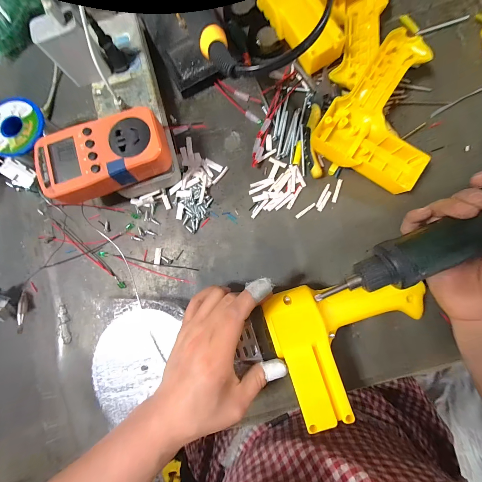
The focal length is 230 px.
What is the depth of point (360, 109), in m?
0.240
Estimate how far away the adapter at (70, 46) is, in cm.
25.5
